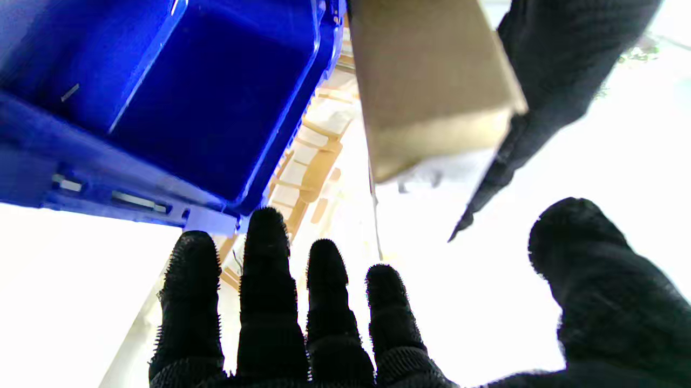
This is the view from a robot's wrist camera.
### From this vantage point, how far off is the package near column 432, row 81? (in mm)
Maybe 72 mm.

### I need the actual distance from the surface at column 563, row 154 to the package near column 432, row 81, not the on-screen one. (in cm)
Around 81.2 cm, point to point.

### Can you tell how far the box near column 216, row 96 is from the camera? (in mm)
264 mm or so.

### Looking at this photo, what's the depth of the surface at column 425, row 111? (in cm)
6.9 cm, roughly.

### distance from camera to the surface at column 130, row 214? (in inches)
Close to 4.4 in.

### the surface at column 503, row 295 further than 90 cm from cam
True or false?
false

